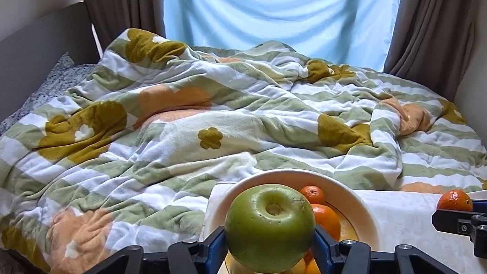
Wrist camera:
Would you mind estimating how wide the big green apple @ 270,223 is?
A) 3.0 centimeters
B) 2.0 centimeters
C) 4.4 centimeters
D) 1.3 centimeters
C)
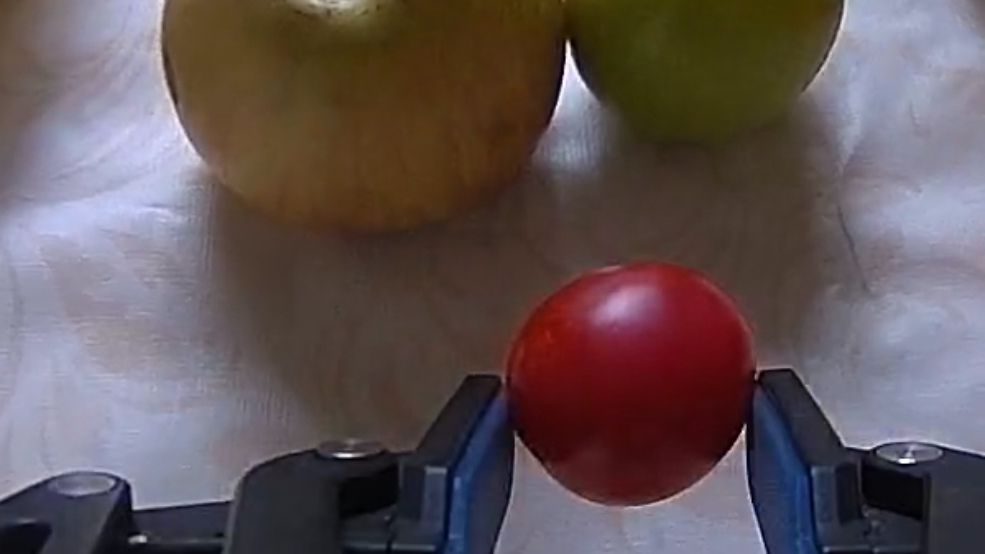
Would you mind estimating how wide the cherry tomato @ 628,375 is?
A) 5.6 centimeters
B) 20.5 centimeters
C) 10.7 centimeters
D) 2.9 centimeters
D)
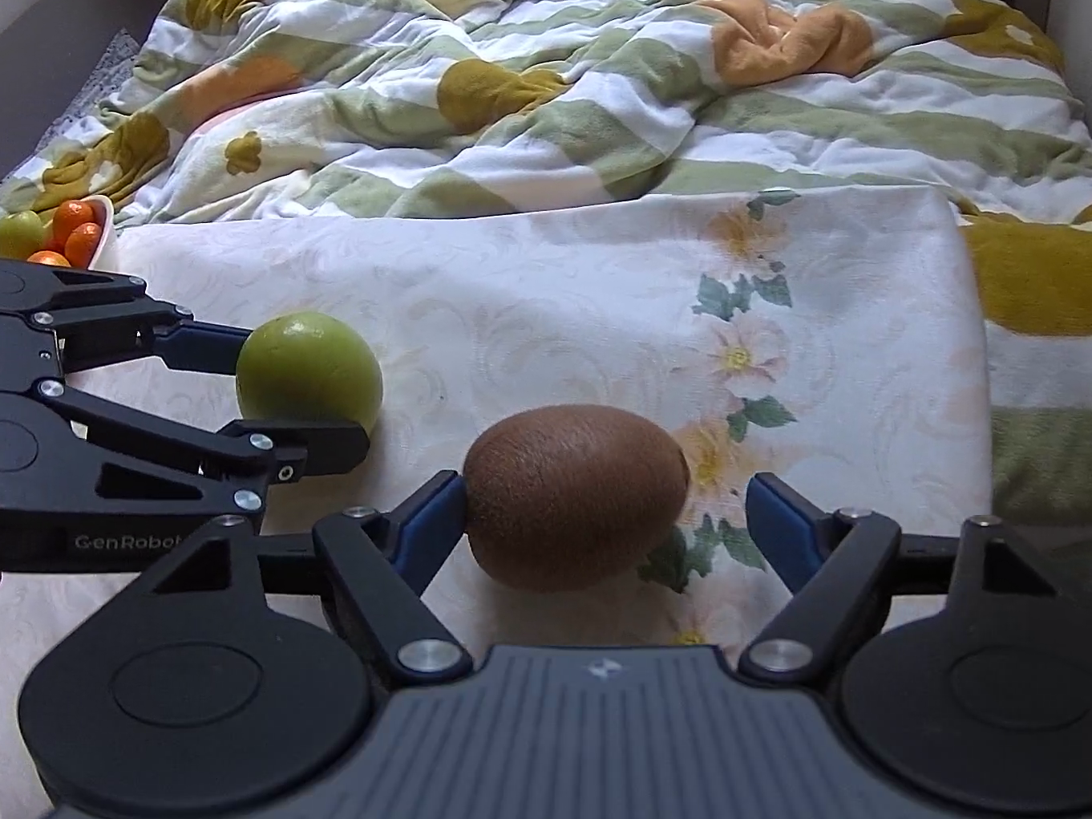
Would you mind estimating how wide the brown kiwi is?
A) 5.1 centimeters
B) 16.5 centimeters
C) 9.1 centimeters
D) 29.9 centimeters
A)
